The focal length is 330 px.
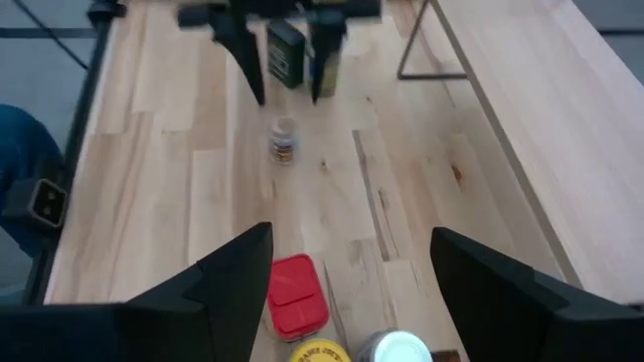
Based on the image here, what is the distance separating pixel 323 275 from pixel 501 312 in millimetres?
313

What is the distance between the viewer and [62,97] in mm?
1333

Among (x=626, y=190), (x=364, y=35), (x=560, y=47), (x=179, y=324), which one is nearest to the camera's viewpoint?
(x=179, y=324)

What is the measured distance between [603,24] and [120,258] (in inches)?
113.36

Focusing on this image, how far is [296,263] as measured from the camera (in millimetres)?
293

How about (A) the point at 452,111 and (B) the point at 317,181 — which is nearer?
(B) the point at 317,181

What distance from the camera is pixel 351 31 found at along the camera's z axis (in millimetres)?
588

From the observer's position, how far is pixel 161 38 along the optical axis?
0.535m

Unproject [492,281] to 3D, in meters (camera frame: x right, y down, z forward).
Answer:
(0.039, 0.022, 0.074)

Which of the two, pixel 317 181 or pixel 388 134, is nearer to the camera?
pixel 317 181

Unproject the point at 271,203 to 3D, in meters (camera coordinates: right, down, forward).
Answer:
(-0.065, 0.026, 0.410)

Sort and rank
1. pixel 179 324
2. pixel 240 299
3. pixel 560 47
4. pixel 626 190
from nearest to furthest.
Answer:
pixel 179 324, pixel 240 299, pixel 626 190, pixel 560 47

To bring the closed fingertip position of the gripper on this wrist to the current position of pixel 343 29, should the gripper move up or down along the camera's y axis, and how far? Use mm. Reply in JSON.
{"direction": "up", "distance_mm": 154}

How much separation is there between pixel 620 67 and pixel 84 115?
683 millimetres

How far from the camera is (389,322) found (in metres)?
0.354

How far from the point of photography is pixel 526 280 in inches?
2.72

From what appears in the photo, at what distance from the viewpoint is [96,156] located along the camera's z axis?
41.9cm

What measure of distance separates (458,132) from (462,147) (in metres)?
0.028

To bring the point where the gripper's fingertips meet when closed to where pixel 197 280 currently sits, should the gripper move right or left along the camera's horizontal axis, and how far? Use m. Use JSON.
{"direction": "left", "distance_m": 0.036}

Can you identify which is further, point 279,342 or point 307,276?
point 279,342

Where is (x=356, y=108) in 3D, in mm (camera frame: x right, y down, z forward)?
(52, -115, 500)

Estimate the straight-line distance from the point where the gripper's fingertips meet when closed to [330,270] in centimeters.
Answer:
27.8

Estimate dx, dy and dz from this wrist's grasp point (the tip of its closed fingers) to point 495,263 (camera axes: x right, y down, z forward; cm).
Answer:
(3.1, 0.1, -3.2)

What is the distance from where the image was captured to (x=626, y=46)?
1.982m

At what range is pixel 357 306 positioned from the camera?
1.177 feet

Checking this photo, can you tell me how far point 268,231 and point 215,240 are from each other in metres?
0.306

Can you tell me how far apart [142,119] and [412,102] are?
0.402m
